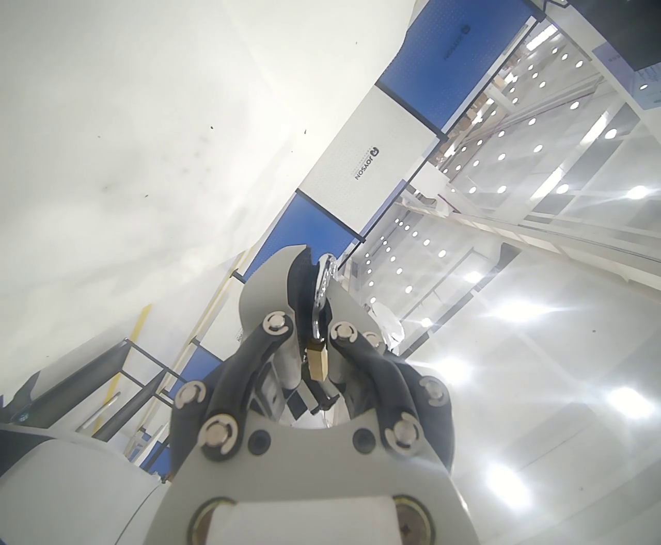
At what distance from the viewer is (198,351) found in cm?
428.0

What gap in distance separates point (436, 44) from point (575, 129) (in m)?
3.266

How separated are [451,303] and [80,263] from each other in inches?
246.71

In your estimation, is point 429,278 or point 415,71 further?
point 429,278

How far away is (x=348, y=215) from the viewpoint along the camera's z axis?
124.43 inches

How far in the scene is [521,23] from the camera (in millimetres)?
2148

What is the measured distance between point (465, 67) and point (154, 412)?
26.243 ft

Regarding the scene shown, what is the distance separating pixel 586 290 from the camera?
3916mm

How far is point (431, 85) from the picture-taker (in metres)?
2.532

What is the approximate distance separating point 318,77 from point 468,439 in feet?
21.987

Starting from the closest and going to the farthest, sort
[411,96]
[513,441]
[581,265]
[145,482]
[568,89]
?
[145,482] < [411,96] < [568,89] < [581,265] < [513,441]

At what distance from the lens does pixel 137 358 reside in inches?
96.15

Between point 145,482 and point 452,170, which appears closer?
point 145,482

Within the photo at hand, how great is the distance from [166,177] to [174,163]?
0.012m

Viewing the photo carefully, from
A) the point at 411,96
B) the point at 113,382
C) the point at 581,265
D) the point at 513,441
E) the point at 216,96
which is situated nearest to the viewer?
the point at 216,96

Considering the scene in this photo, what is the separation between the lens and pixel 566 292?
4148mm

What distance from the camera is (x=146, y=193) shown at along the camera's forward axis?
181 millimetres

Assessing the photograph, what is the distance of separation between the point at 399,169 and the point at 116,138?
10.236ft

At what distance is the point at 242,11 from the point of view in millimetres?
140

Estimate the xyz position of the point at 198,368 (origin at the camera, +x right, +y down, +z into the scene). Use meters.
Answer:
(-2.192, 1.722, 4.370)

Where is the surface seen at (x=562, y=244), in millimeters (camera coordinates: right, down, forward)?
(4005, -457, 3865)

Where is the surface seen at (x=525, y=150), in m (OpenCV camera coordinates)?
(4.084, -2.426, 4.648)

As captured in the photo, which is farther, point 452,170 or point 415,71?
point 452,170
